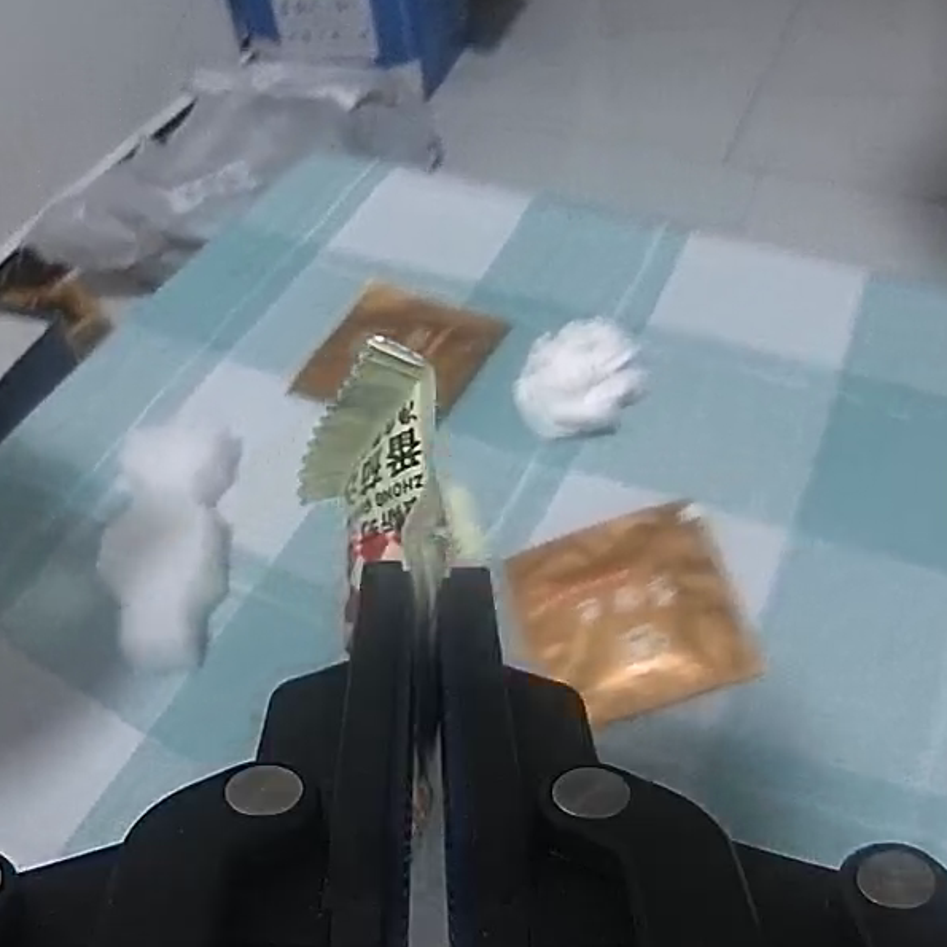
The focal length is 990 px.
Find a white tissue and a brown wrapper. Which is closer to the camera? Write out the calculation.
White tissue: pixel (581, 373), depth ≈ 31.6 cm
Brown wrapper: pixel (626, 610), depth ≈ 26.7 cm
Compare the depths: 26.7 < 31.6
Answer: brown wrapper
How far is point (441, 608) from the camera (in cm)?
10.9
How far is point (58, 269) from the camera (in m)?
1.16
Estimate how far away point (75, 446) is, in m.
0.35
